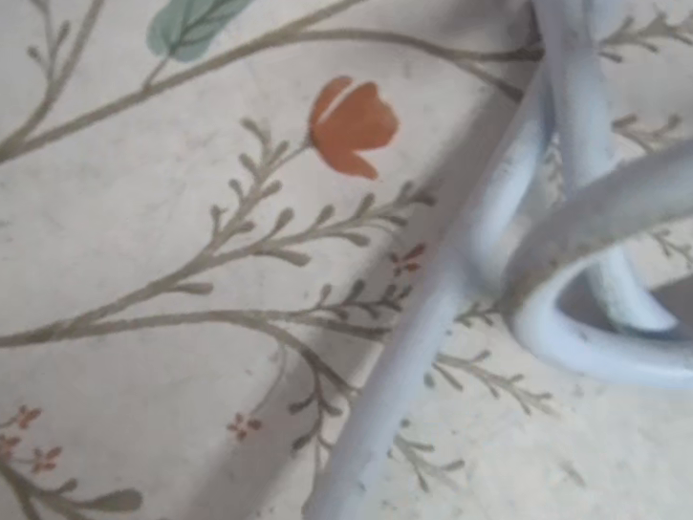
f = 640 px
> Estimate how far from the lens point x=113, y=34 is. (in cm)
10.2 centimetres.
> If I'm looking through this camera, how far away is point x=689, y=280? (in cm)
11.0 centimetres from the camera.
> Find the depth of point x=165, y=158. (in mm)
That's 100 millimetres.
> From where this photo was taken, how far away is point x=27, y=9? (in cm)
Approximately 10.0 centimetres.
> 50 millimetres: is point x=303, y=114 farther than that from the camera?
Yep
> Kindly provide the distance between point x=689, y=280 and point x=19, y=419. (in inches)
Around 4.2 inches, point to point.
